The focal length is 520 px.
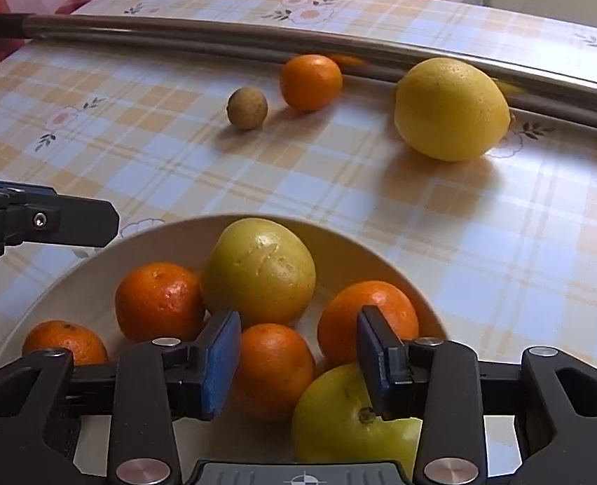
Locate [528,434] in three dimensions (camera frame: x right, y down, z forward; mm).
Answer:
(38, 33, 78)

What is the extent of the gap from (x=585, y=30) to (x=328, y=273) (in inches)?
12.86

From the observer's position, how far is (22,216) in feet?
0.51

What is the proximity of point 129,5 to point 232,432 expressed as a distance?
0.49m

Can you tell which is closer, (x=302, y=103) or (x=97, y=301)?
(x=97, y=301)

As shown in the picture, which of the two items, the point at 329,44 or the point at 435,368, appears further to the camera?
the point at 329,44

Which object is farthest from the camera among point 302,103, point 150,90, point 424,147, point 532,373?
point 150,90

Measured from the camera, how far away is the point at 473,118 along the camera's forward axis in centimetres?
24.5

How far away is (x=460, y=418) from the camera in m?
0.07

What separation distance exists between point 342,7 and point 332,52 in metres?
0.12

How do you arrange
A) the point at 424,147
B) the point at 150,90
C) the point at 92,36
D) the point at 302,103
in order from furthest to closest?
the point at 92,36, the point at 150,90, the point at 302,103, the point at 424,147

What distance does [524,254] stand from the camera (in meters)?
0.23

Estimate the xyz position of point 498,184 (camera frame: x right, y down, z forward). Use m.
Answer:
(0.105, -0.029, 0.261)

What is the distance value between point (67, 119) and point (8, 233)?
0.26 metres

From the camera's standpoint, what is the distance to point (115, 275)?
23.4 cm

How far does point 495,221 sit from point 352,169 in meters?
0.09

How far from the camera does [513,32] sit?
0.37 m

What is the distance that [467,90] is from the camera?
0.24 m

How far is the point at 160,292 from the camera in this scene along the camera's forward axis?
20.5cm

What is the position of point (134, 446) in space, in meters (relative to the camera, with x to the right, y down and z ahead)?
(-0.022, 0.028, 0.065)

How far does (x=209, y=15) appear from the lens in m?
0.46

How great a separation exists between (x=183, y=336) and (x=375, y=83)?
8.61 inches

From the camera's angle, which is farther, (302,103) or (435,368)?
(302,103)
